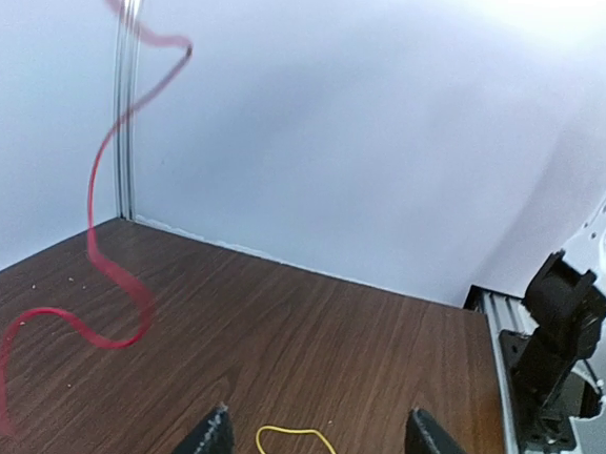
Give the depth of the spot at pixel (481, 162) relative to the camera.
46.8cm.
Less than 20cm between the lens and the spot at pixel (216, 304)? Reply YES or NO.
NO
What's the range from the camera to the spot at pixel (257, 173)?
I'd say 59.6cm.
